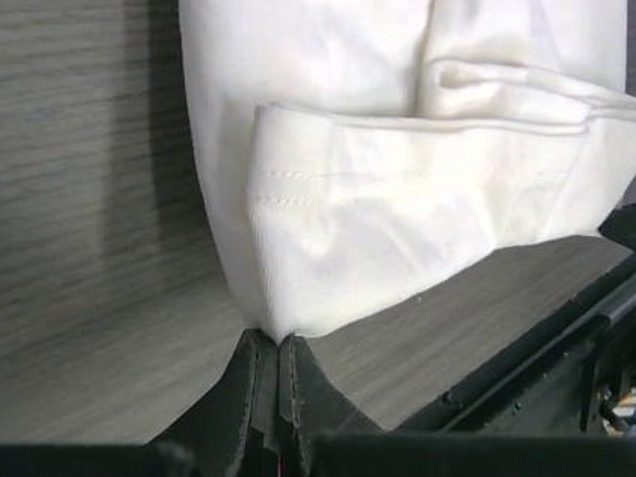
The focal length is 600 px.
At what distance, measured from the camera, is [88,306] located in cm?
14.8

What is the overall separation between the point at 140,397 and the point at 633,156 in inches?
9.42

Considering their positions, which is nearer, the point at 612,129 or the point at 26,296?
the point at 26,296

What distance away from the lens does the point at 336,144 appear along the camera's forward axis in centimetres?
17.1

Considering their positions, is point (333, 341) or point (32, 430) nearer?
point (32, 430)

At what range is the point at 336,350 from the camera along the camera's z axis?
0.733ft

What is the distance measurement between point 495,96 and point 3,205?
6.94 inches

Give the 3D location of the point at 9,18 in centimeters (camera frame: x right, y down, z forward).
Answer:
(-6.4, -4.6, 12.3)

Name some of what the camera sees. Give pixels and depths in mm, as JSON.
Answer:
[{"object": "hem", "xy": [409, 185], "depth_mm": 200}]

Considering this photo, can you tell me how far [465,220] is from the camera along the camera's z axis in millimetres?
225

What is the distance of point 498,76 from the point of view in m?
0.227

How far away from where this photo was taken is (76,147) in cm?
13.8

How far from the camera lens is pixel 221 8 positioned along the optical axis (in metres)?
0.148

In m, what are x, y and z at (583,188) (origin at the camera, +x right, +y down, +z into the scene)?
(0.116, -0.022, 0.266)

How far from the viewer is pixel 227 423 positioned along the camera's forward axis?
8.5 centimetres

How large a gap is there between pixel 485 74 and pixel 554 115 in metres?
0.041

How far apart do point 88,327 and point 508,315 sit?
234 mm

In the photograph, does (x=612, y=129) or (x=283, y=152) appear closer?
(x=283, y=152)
